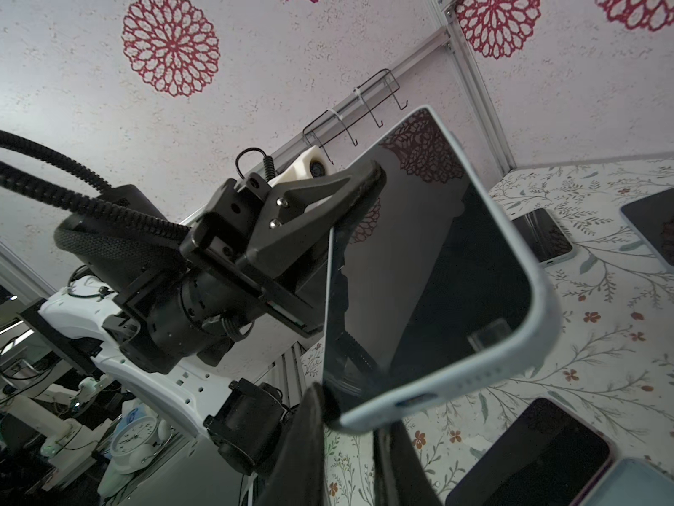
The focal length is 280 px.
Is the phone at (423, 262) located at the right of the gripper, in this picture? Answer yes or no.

Yes

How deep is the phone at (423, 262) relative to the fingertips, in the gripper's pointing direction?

2.0 centimetres

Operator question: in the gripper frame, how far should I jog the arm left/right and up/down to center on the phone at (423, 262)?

Right by 2.5 centimetres, then up by 4.0 centimetres

